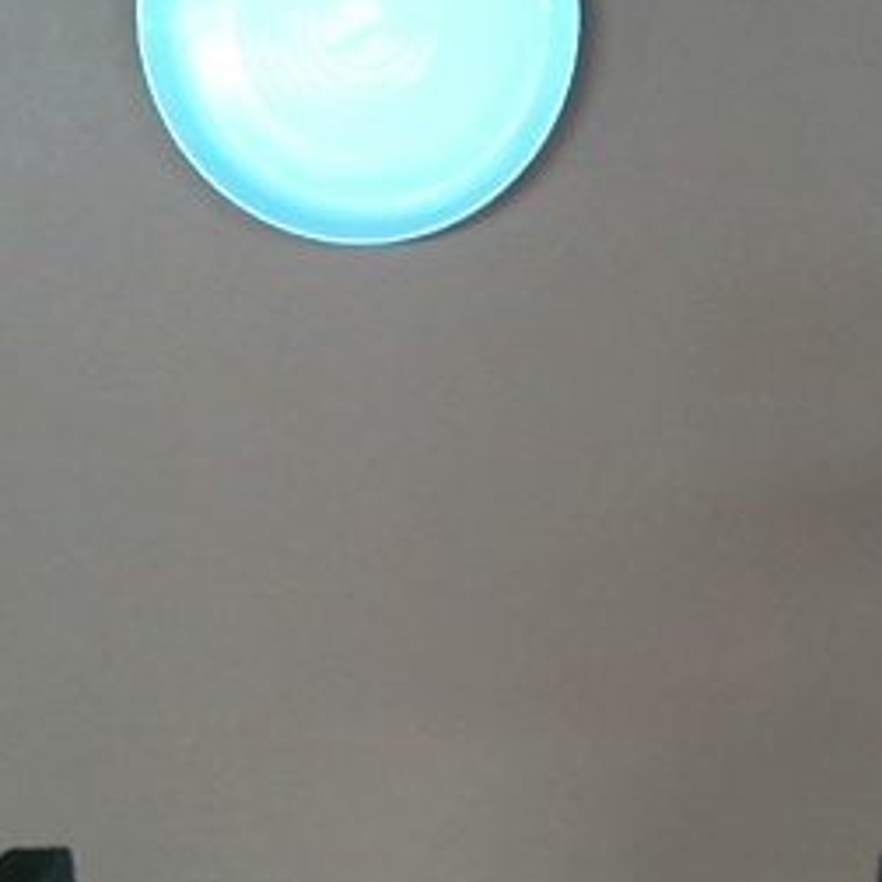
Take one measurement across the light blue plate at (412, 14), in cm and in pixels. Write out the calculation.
Actual size ≈ 18.5 cm
Endpoints: (138, 14), (579, 14)
Size in pixels = 579 - 138 = 441 px
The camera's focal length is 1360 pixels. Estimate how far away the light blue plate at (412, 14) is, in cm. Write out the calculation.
Distance = focal length × actual size / size in pixels = 1360 × 18.5 / 441 = 57.1 cm
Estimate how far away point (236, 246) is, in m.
0.602
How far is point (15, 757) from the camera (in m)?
0.655
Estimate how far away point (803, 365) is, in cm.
60.2
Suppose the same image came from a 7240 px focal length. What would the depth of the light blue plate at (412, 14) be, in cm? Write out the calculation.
Distance = focal length × actual size / size in pixels = 7240 × 18.5 / 441 = 303.7 cm
